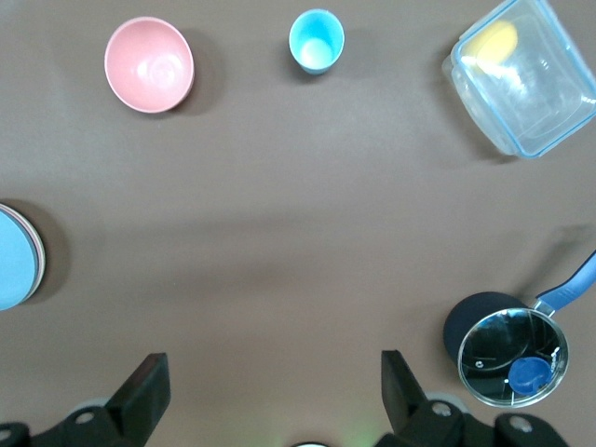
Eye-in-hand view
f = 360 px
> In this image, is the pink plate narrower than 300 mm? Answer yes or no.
yes
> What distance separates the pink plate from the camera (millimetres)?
583 mm
